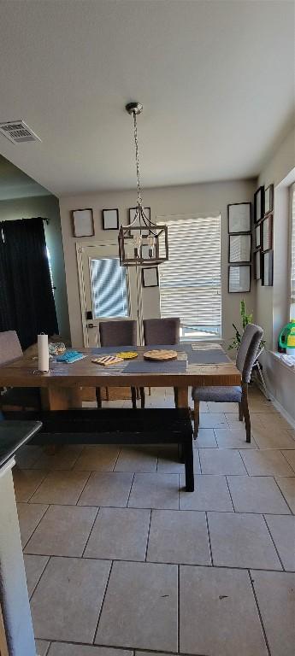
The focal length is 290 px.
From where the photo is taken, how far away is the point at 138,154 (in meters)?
2.80

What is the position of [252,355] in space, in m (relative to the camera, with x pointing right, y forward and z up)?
(0.81, 2.21, -0.22)

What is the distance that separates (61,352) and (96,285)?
5.46ft

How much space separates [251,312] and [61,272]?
2.96m

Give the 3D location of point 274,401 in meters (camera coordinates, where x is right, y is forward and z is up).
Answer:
(1.34, 3.01, -0.78)

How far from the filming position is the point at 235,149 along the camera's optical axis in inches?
110

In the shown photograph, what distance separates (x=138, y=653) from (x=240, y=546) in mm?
641

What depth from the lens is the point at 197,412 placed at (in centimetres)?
239

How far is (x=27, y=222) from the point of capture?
14.4 ft

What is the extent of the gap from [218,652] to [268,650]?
183mm

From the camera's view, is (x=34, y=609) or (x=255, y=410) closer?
(x=34, y=609)

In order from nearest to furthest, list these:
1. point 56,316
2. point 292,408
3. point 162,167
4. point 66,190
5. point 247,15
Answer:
point 247,15
point 292,408
point 162,167
point 66,190
point 56,316

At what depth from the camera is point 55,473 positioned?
82.6 inches

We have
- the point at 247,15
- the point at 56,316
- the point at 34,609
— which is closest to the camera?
the point at 34,609

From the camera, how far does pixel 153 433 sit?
1.81 m

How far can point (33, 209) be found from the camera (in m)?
4.51

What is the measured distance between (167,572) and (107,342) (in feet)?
7.07

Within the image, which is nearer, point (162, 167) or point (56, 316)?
point (162, 167)

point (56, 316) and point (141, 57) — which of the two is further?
point (56, 316)

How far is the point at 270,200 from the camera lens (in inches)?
116

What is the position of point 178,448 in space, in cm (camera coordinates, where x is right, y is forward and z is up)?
(24, 226, -95)

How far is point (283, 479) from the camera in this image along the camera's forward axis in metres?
1.88

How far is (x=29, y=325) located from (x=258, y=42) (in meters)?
4.24
